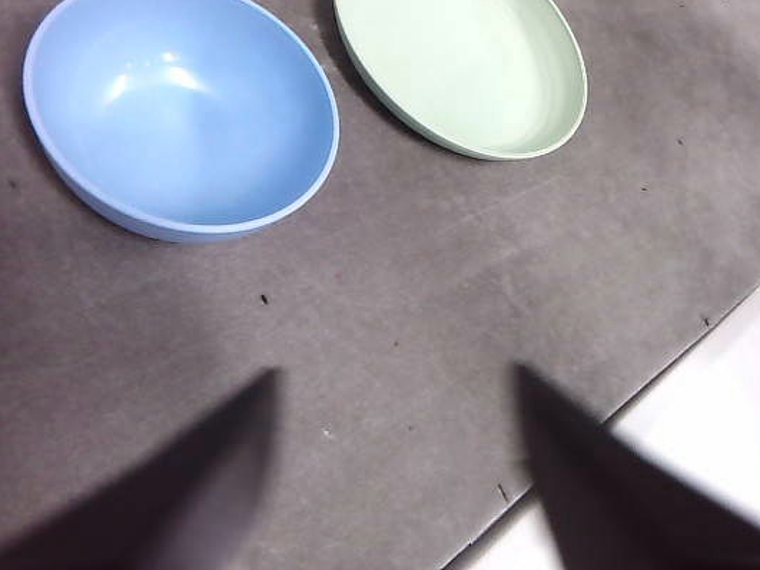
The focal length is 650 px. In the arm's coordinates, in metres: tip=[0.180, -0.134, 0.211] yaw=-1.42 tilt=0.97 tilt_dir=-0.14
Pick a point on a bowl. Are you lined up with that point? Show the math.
Bowl: pixel (181, 105)
Where the gripper would land, going straight down: (221, 522)
Error right in the image: about -0.053 m
Error up in the image: about 0.193 m
Image right, in the arm's axes = (cos(yaw), sin(yaw)) = (cos(-1.42), sin(-1.42)) = (0.150, -0.989)
Image up, in the arm's axes = (-sin(yaw), cos(yaw)) = (0.989, 0.150)
Move = error right * image right + error up * image up = -0.053 * (0.150, -0.989) + 0.193 * (0.989, 0.150) = (0.183, 0.081) m
Target = tip + move = (0.180, -0.134) + (0.183, 0.081) = (0.363, -0.053) m
Length of the move = sqrt(0.183^2 + 0.081^2) = 0.200 m
Lined up (within 0.02 m)? 0.200 >= 0.02, so no
